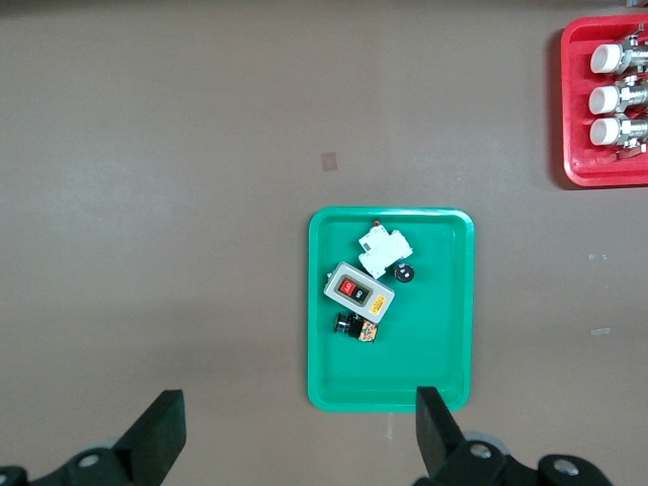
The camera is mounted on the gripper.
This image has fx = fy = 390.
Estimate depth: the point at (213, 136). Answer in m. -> approximately 0.640 m
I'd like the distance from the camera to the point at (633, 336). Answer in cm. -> approximately 65.9 cm
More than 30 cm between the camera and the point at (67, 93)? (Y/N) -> Y
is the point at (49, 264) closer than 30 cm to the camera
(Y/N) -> N
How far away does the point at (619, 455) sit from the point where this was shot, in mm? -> approximately 667 mm
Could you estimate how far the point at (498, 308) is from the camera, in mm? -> approximately 656 mm
